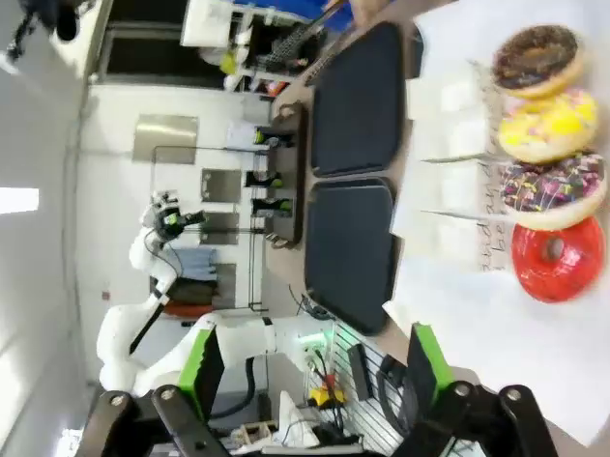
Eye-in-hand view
The image puts pixel x=508, y=271 at a depth of 1ft.
Between pixel x=275, y=248 and pixel x=56, y=337, the one closer to the camera is pixel x=275, y=248.
From the viewpoint of this photo, pixel x=320, y=425 is 3ft away.
Pixel x=81, y=395 appears at a camera distance of 12ft.
The distance between the lens and pixel x=244, y=304 is 16ft.
Seen from the camera, pixel x=137, y=78 lies at a depth of 14ft.
